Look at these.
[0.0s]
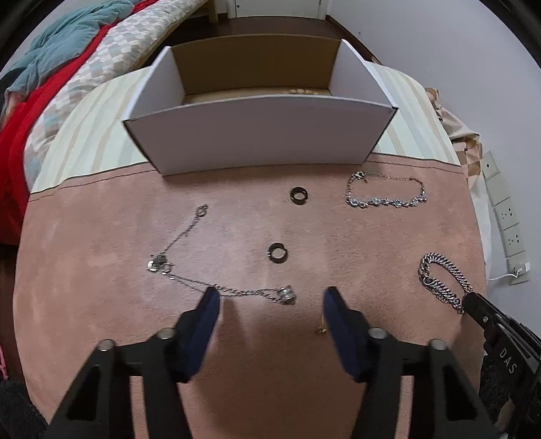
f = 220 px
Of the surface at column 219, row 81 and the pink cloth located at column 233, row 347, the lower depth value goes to the pink cloth located at column 233, row 347.
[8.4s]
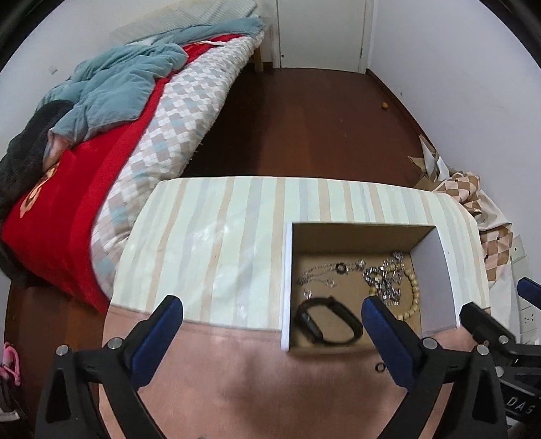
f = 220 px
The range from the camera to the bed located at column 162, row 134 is 41 centimetres.
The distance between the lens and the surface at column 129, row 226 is 31 centimetres.
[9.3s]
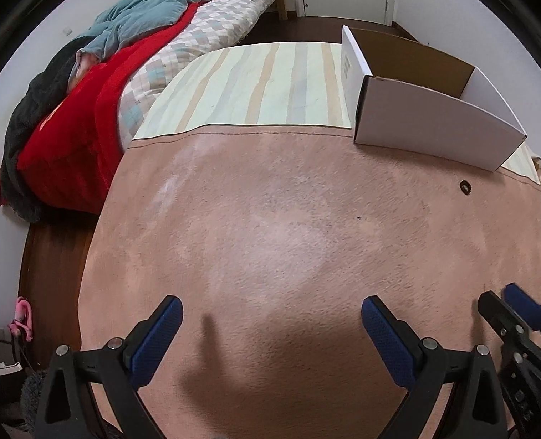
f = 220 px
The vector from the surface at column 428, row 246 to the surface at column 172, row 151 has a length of 24 centimetres.
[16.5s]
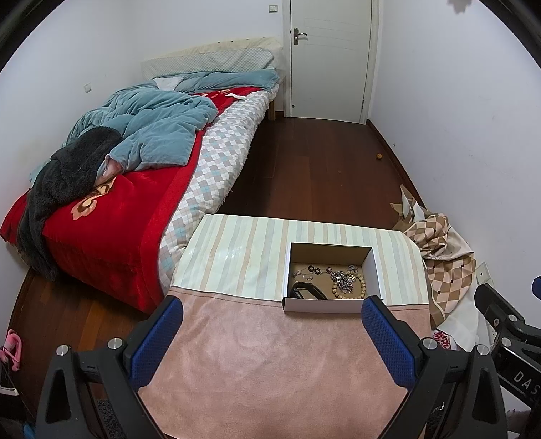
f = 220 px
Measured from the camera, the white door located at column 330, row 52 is 163 centimetres away.
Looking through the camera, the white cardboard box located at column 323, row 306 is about 36 centimetres away.
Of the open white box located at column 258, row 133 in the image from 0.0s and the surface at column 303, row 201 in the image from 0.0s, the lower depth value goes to the open white box located at column 258, row 133 in the image from 0.0s.
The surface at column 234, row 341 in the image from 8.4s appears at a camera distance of 21 centimetres.
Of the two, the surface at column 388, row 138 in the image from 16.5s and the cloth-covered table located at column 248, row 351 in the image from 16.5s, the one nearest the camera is the cloth-covered table located at column 248, row 351 in the image from 16.5s.
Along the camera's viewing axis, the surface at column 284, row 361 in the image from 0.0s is 12 centimetres out.
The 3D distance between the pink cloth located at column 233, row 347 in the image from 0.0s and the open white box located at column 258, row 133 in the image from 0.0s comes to 14 centimetres.
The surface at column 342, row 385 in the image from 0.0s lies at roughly 11 centimetres from the camera.
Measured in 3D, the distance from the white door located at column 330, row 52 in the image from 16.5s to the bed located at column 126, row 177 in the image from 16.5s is 210 centimetres.
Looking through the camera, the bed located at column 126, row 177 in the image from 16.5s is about 66 centimetres away.
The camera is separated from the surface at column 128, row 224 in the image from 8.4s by 30 centimetres.
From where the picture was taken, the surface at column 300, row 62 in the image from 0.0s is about 18 centimetres away.
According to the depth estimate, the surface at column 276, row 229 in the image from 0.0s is 15 centimetres from the camera.
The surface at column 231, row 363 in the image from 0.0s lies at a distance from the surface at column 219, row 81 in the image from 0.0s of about 26 centimetres.
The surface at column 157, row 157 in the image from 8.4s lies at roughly 38 centimetres from the camera.
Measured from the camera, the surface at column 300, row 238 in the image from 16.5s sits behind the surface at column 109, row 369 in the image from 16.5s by 47 centimetres.
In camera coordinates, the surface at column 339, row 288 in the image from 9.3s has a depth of 13 centimetres.
